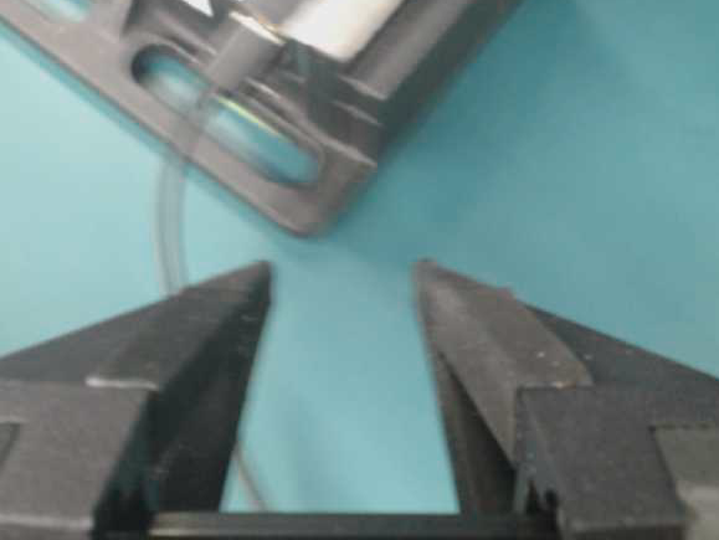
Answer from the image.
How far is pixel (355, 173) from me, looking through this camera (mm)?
255 millimeters, roughly.
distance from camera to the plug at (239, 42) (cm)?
19.8 centimeters, roughly.
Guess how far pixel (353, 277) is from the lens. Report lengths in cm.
Close to 25.2 centimeters.
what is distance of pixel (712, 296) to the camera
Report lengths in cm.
24.7 centimeters.
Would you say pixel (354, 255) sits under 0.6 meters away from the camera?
yep
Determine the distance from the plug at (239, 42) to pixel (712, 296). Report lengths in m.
Straight line: 0.159 meters.
